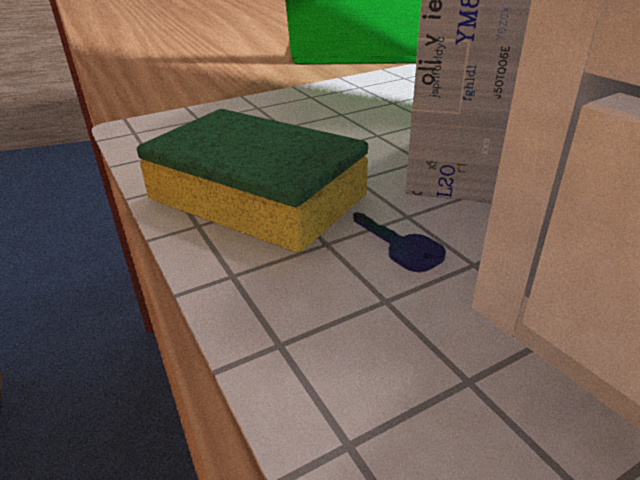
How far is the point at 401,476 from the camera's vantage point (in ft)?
0.399

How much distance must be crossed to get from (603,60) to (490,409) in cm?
9.0

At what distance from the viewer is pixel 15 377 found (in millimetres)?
1244

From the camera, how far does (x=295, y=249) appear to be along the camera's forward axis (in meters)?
0.196

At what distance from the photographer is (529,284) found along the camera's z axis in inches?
5.82

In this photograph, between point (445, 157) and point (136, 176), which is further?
point (136, 176)

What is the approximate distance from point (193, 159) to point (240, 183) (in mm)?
28

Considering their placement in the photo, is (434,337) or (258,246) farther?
(258,246)

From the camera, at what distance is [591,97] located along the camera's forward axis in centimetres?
11.9

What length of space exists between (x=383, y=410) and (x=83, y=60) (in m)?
0.446

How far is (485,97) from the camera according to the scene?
0.202 m

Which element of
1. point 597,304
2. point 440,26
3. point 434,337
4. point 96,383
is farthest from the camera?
point 96,383

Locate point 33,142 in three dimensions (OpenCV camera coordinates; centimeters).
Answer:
(-136.2, -46.3, 240.7)

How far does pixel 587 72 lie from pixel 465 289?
3.39 inches

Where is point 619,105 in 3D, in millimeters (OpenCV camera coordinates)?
(60, -27, 101)

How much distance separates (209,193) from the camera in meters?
0.207

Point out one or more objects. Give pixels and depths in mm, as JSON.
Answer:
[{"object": "key", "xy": [406, 246], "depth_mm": 196}]

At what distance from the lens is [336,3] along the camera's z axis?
1.246ft
